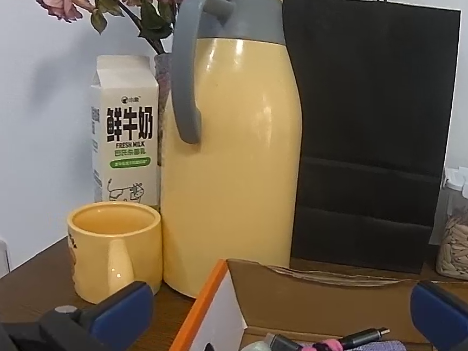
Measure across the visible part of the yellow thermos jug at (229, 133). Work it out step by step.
Physical size ≈ 12.9 cm
Edges: (164, 129), (300, 139)
Size in the image = √((300 − 164)² + (139 − 129)²) = 136 px
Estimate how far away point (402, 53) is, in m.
0.438
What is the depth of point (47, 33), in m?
0.616
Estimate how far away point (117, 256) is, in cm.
31.2
